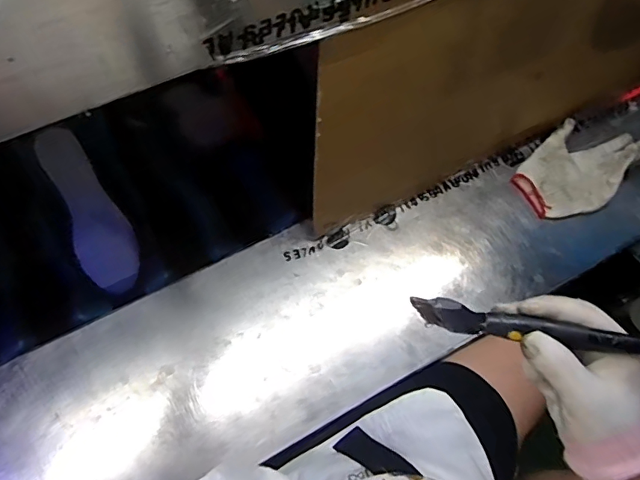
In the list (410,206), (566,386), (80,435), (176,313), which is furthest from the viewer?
(410,206)

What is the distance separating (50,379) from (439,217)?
52.1 cm

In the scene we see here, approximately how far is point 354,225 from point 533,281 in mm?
243

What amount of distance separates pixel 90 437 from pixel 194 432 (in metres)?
0.110

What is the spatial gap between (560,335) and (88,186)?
57.4 cm

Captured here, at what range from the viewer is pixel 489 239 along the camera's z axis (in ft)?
2.149

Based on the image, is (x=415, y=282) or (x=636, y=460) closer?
(x=636, y=460)

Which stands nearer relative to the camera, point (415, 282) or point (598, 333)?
point (598, 333)

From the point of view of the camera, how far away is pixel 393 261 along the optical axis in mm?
633

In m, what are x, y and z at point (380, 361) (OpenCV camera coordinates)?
(0.072, 0.146, 0.582)

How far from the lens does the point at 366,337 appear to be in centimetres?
59.1

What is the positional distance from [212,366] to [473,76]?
47.3 cm

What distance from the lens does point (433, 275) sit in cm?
62.4

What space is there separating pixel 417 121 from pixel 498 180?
14.6cm

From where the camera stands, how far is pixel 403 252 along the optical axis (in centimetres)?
64.0

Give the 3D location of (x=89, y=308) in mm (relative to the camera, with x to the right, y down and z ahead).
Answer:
(-303, 91, 633)

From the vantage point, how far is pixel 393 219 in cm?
65.9

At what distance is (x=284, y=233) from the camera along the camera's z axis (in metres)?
0.642

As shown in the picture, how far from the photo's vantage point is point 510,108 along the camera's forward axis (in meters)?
0.623

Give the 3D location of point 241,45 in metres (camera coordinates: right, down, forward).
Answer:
(-0.055, -0.135, 0.336)

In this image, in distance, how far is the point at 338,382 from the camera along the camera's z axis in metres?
0.569

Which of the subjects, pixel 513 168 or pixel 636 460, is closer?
pixel 636 460

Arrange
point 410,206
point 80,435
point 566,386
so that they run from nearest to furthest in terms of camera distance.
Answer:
point 566,386 < point 80,435 < point 410,206
